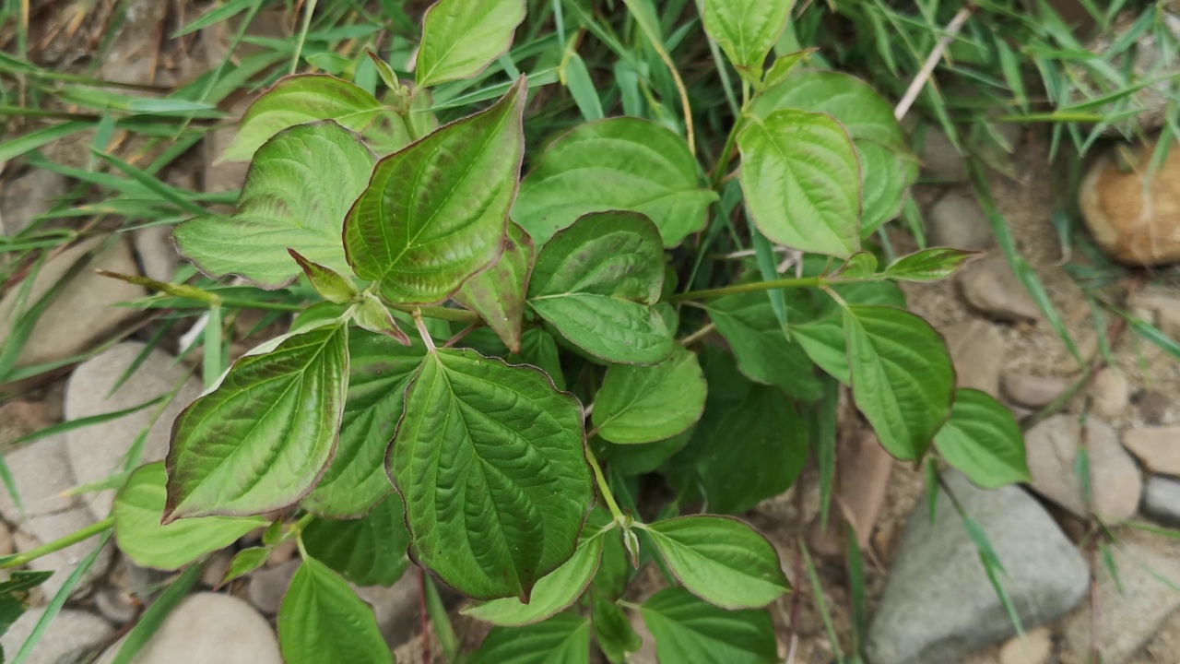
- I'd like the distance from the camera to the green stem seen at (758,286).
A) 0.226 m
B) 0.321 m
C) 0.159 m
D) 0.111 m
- B
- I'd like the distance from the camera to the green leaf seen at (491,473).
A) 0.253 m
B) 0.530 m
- A
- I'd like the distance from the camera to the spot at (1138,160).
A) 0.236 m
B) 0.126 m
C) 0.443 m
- C
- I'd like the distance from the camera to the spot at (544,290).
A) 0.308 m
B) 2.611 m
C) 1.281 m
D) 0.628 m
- A
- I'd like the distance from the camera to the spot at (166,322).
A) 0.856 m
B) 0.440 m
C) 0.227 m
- B
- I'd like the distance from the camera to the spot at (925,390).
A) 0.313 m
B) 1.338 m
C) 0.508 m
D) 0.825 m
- A
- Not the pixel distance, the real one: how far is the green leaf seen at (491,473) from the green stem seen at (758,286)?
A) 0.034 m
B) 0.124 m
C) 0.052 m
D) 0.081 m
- B
